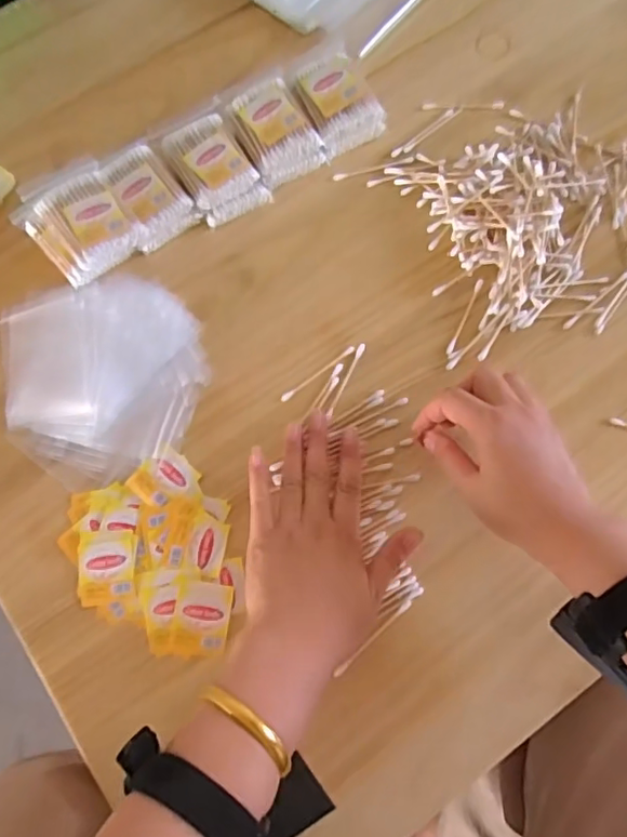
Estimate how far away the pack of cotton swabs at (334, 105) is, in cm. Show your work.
Opposite edges: (319, 57), (362, 145)
Real span ≈ 8.4 cm
Span in pixels = √((362 - 319)² + (145 - 57)²) = 98 px
Focal length ≈ 630 px
Depth = focal length · real span / span in pixels = 630 · 8.4 / 98 = 54.0 cm
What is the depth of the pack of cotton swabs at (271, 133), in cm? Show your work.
Opposite edges: (252, 85), (303, 175)
Real span ≈ 8.7 cm
Span in pixels = √((303 - 252)² + (175 - 85)²) = 103 px
Depth = focal length · real span / span in pixels = 630 · 8.7 / 103 = 53.2 cm
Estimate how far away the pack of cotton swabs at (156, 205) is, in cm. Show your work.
Opposite edges: (123, 148), (174, 238)
Real span ≈ 8.5 cm
Span in pixels = √((174 - 123)² + (238 - 148)²) = 103 px
Depth = focal length · real span / span in pixels = 630 · 8.5 / 103 = 52.0 cm
